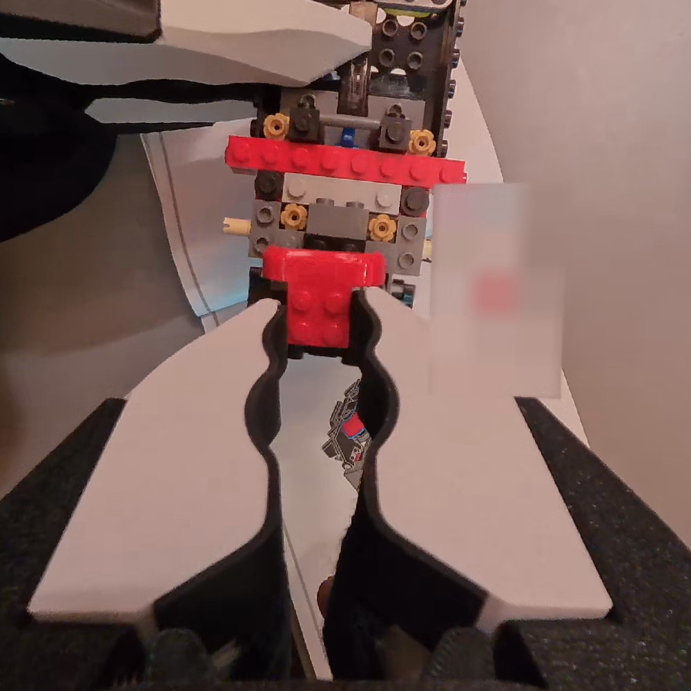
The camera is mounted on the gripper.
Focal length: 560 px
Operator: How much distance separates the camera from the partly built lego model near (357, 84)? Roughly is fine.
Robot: 15 centimetres
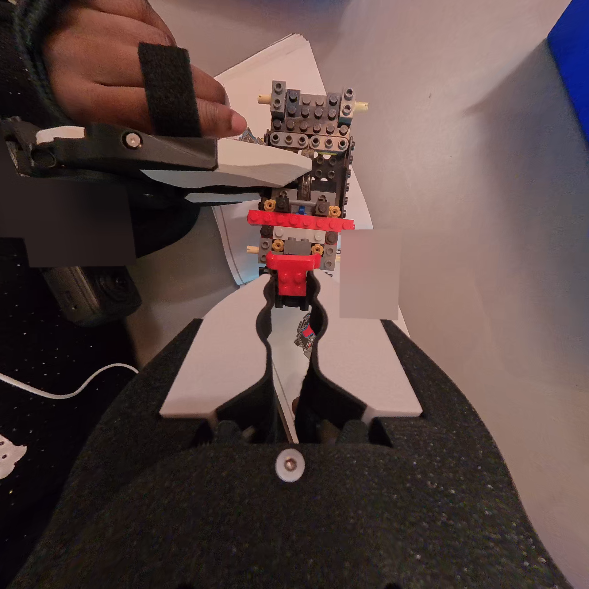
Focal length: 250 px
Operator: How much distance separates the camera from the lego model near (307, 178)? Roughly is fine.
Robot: 15 centimetres
